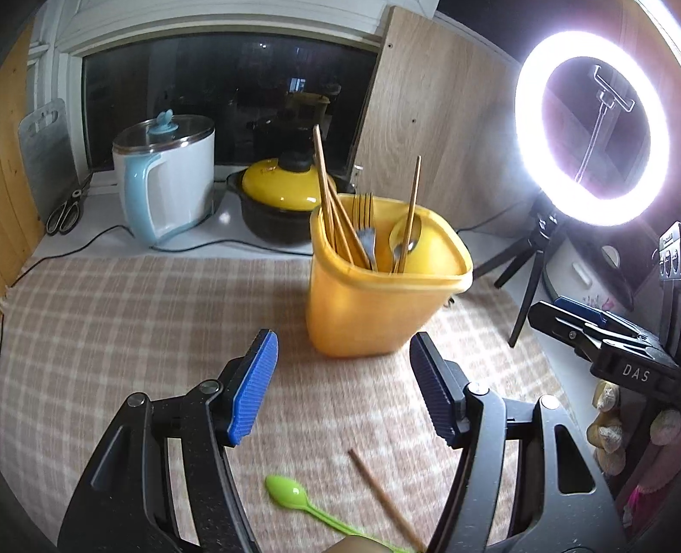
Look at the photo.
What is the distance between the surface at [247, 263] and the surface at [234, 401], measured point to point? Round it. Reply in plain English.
The distance from the surface at [247, 263] to the surface at [234, 401] is 0.30 m.

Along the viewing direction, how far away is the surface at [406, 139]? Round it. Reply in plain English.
Measured from the camera, the surface at [406, 139] is 0.42 m away.

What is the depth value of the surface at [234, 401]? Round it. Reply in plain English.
The surface at [234, 401] lies at roughly 0.07 m from the camera.

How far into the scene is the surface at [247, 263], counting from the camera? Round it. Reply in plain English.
The z-distance from the camera to the surface at [247, 263] is 0.35 m.

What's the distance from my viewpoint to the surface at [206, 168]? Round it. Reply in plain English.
The z-distance from the camera to the surface at [206, 168] is 0.33 m.

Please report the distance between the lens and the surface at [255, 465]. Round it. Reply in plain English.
The camera depth at the surface at [255, 465] is 0.18 m.

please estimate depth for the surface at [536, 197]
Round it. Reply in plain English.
The distance from the camera to the surface at [536, 197] comes out to 0.57 m.

